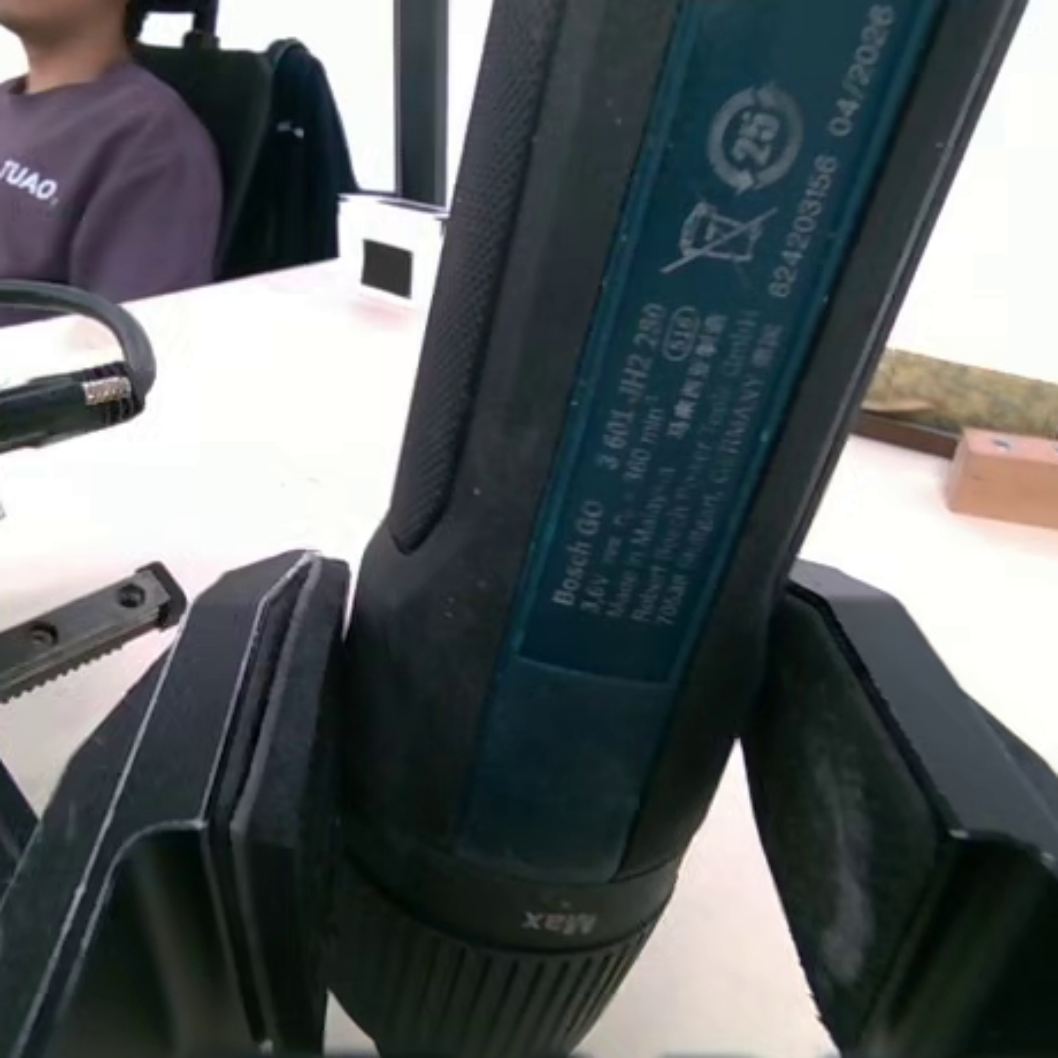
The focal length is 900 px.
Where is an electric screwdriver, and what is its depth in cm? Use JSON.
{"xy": [704, 182], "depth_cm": 5.8}
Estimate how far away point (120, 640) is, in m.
0.17
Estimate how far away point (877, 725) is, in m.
0.06
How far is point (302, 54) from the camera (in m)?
0.96
